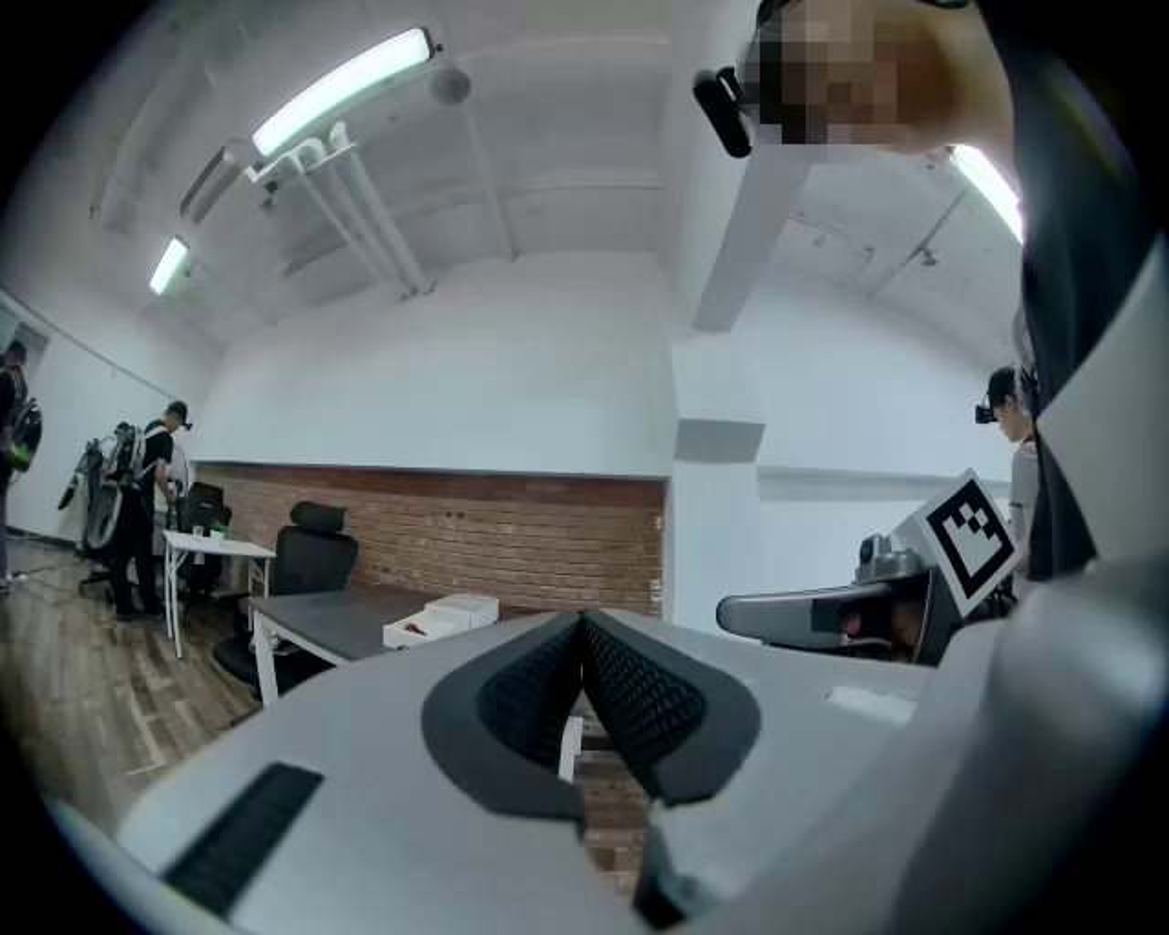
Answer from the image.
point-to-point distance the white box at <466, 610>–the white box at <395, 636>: 0.352 m.
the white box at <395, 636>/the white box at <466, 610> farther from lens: The white box at <466, 610>.
